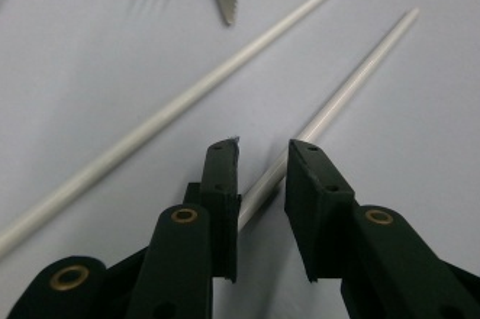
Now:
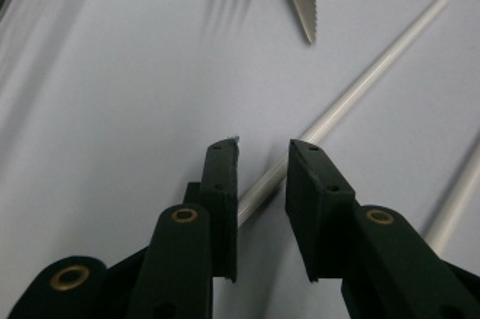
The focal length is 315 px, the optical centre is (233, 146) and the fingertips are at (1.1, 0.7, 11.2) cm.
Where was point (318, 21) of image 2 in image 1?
[238, 3]
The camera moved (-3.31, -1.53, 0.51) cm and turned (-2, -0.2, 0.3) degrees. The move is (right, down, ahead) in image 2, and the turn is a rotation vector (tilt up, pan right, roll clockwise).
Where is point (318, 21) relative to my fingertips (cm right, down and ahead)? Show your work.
Match in image 1: (238, 3)
Lens distortion: small
Corrected for the turn = (238, 3) rotated by (2, 0.2, -0.3) degrees = (238, -11)
Disparity in x = 238 - 318 = -80 px
Pixels from centre = 238 - 233 = 5 px
Depth = (focal length * move right - pixels from centre * move ahead) / disparity = (315 * (-3.31) - 5 * 0.51) / (-80) = (-1042.65 - 2.55) / (-80) = -1045.2 / (-80) = 13.1 cm
Right of the camera = (x - centre x) * depth / focal length = (318 - 233) * 13.1 / 315 = 3.5 cm
Down from the camera = (y - centre y) * depth / focal length = (21 - 146) * 13.1 / 315 = -5.2 cm
From the fingertips = (right, down, depth) - fingertips = (3.5, -5.2, 13.1) - (1.1, 0.7, 11.2) = (2.4, -5.9, 1.9) cm
Between the fingers? no
